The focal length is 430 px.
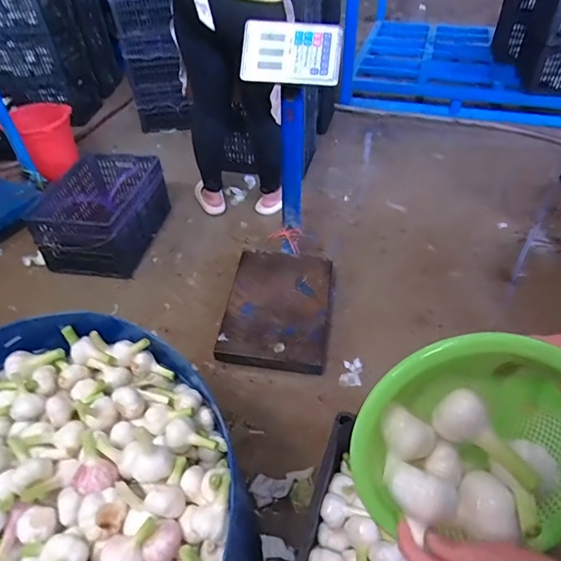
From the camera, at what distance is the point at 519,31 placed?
6.281ft

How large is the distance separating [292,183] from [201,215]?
53.3cm

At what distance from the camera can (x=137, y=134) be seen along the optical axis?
7.289 ft

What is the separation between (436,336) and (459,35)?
1.815 metres

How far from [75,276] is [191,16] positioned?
34.74 inches

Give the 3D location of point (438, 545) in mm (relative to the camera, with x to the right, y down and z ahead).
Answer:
(132, 222, 359)

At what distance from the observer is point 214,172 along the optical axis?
1.652 meters

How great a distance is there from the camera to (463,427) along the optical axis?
0.390m

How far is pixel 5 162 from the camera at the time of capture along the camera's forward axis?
6.615 feet

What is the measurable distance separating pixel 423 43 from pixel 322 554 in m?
2.432

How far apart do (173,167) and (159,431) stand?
1.620 metres

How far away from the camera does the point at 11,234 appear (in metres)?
1.613

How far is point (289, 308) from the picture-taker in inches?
48.98

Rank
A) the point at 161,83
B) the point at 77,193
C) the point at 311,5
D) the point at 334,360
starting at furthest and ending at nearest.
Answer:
the point at 161,83 > the point at 77,193 > the point at 311,5 > the point at 334,360

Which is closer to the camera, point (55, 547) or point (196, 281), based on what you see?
point (55, 547)

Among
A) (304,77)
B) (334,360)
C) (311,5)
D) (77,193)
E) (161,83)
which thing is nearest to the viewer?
(304,77)

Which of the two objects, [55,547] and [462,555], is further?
[55,547]

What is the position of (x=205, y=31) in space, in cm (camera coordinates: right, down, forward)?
(-21.7, -72.1, 124.1)

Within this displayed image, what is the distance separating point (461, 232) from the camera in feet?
5.044

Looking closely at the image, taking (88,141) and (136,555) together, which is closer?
(136,555)

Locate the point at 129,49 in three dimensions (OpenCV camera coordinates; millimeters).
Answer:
(-687, -1052, 1959)

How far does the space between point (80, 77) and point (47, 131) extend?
0.678m

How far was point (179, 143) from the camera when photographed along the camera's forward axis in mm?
2060
